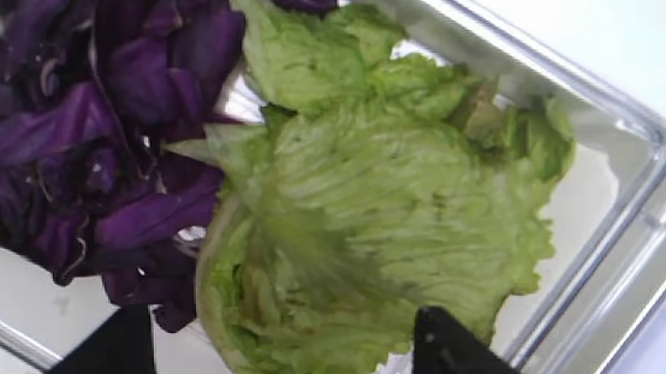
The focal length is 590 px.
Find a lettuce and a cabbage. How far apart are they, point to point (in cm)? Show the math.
Lettuce: pixel (378, 232), depth: about 15.3 cm
Cabbage: pixel (65, 100), depth: about 17.3 cm
Difference in the image plane: about 9.6 cm
Depth difference = 17.3 - 15.3 = 2.0 cm
Total distance = sqrt(difference in the image plane^2 + depth difference^2) = sqrt(9.6^2 + 2.0^2) = 9.8 cm
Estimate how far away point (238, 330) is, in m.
0.19
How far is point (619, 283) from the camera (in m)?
0.18
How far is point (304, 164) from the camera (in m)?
0.16
